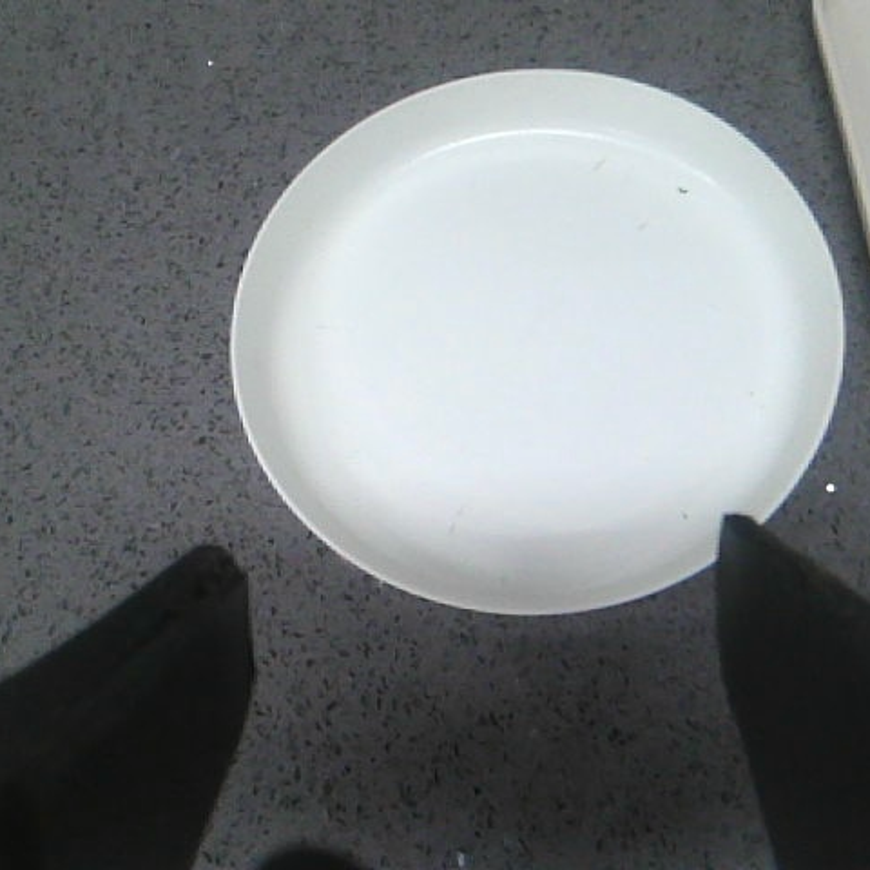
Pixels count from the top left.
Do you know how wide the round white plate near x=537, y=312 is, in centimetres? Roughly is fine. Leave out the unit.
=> 18
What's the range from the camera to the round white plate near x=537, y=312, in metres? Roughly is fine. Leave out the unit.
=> 0.29
